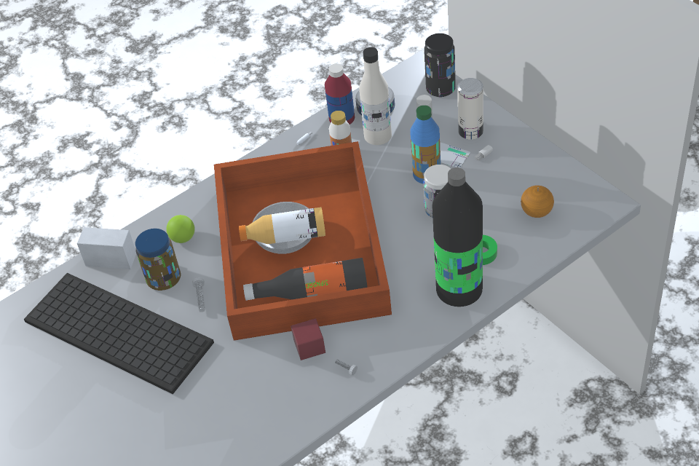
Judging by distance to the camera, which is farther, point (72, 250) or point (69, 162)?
point (69, 162)

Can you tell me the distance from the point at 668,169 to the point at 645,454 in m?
0.800

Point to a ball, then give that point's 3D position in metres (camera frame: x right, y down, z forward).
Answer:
[180, 228], at (-0.336, -0.008, 2.326)

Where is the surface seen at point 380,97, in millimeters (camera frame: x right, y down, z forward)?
(64, -278, 2413)

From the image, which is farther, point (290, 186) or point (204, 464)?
point (290, 186)

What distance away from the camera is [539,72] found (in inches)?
99.98

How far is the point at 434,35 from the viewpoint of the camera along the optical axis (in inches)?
99.45

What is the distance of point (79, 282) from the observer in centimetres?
229.8

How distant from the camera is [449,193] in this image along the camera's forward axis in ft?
6.605

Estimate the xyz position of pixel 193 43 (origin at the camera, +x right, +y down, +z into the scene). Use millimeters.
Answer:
(-533, -647, 4002)

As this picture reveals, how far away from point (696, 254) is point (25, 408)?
189.1 centimetres

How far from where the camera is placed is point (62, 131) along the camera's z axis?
12.330 ft

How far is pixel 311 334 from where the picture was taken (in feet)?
6.973

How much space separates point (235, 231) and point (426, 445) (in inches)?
33.00

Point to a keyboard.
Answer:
(120, 332)

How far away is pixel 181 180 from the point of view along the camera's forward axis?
11.686 ft

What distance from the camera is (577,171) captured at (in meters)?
2.407

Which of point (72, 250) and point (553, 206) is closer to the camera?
point (553, 206)

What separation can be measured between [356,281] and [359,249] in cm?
12.4
